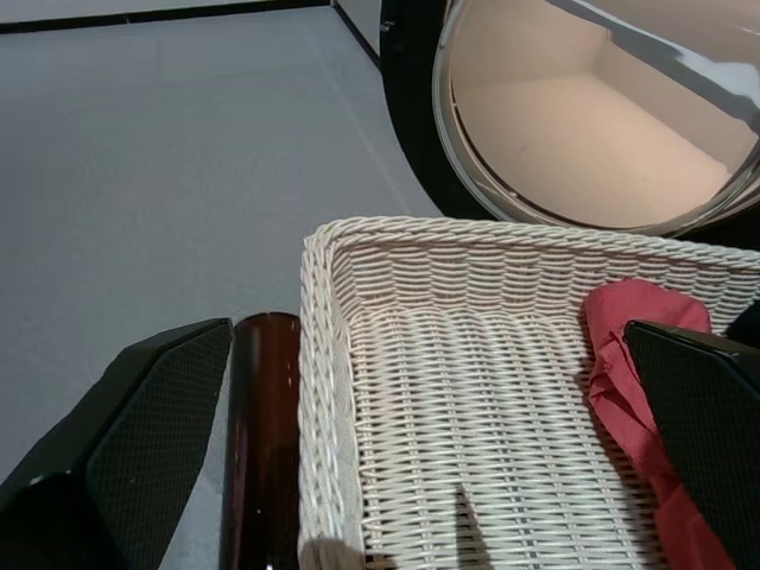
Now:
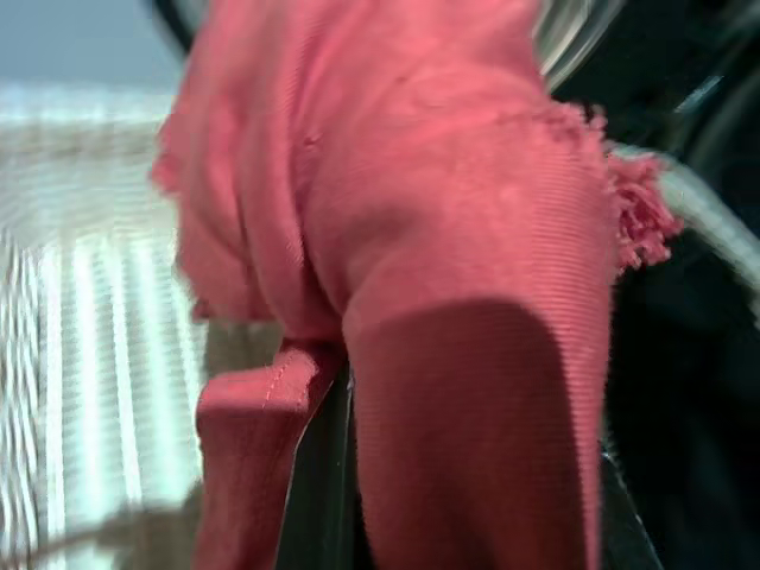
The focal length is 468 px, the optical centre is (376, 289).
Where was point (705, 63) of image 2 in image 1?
out of view
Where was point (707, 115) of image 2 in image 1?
out of view
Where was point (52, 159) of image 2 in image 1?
[378, 253]
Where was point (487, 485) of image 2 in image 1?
out of view
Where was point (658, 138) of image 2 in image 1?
out of view
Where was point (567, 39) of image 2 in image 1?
out of view
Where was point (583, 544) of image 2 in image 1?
on the gripper
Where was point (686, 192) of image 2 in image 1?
out of view
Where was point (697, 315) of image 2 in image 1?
out of view
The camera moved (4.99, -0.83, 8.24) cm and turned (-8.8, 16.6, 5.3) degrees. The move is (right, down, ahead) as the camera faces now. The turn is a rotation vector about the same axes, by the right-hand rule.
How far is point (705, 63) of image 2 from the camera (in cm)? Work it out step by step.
Match in image 1: out of view, so can't triangulate
Estimated depth ≈ 29.6 cm
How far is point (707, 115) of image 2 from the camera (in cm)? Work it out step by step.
Match in image 1: out of view, so can't triangulate
Estimated depth ≈ 34.0 cm
